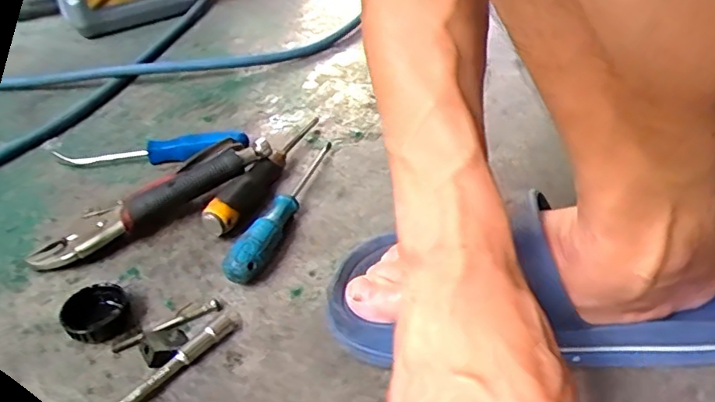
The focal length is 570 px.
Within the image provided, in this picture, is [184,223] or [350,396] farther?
[184,223]

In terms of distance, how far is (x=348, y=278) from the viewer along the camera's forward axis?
0.414m

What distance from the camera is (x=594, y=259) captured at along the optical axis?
1.068ft

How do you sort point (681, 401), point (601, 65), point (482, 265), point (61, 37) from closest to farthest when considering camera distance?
point (601, 65) → point (482, 265) → point (681, 401) → point (61, 37)

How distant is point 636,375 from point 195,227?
14.10 inches

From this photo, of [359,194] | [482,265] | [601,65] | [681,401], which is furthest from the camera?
[359,194]

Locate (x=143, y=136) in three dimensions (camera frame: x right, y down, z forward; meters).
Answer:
(-0.234, -0.070, 0.624)

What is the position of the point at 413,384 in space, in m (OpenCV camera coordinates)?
(0.027, 0.088, 0.272)

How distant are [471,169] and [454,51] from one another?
69 millimetres

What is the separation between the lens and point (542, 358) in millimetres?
261

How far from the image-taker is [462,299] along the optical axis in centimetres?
27.4

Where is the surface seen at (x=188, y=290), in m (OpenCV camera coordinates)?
(-0.131, 0.069, 0.443)

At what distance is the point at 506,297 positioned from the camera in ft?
0.893

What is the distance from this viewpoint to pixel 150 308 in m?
0.427

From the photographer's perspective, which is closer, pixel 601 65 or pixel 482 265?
pixel 601 65

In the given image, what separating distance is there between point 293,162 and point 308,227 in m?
0.103

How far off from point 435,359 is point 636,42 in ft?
0.523

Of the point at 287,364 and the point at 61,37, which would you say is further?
the point at 61,37

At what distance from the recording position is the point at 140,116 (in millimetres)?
660

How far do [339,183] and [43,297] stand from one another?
26.3cm

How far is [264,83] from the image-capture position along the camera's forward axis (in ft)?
2.338

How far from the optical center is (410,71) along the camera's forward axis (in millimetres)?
309

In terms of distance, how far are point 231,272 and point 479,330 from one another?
221 mm
